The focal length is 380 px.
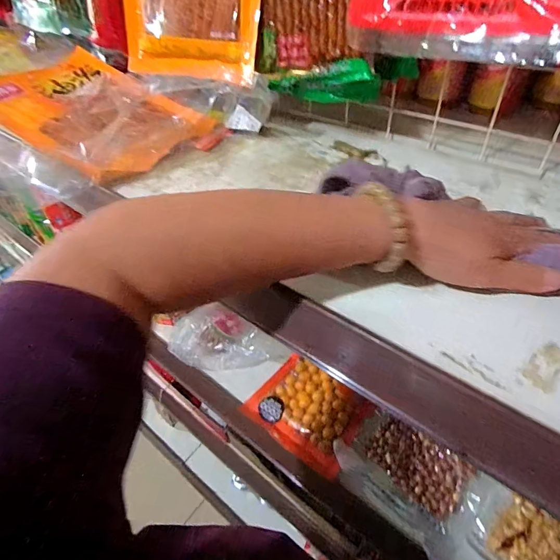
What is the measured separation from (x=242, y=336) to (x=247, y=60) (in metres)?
0.403

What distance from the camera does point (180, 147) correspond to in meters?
0.487

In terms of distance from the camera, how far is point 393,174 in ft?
1.014

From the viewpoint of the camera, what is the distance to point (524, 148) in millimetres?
451

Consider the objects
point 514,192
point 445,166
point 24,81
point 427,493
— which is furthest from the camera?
point 24,81

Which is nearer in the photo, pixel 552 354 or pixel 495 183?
pixel 552 354

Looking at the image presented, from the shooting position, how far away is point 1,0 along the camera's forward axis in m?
0.705

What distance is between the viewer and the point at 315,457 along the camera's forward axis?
1.747 feet

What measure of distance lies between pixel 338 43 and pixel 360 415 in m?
0.482

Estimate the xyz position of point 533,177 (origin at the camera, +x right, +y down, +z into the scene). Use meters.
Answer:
(0.276, -0.112, 0.412)

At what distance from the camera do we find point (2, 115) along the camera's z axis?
0.516 meters

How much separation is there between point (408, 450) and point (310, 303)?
14.49 inches

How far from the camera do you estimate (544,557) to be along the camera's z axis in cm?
43.8

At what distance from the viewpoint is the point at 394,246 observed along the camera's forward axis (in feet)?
0.822

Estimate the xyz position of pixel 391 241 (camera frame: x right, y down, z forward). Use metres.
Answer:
(0.073, -0.025, 0.249)

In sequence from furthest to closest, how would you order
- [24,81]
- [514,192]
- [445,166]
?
1. [24,81]
2. [445,166]
3. [514,192]

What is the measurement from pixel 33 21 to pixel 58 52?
5.3 centimetres

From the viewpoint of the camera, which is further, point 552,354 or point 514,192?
point 514,192

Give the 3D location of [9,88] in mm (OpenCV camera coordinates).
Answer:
(-395, -279, 551)

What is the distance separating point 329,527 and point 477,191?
0.710 metres

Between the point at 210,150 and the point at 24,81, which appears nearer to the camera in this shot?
the point at 210,150

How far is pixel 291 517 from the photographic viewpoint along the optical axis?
0.821 m

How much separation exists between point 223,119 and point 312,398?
42.7 centimetres
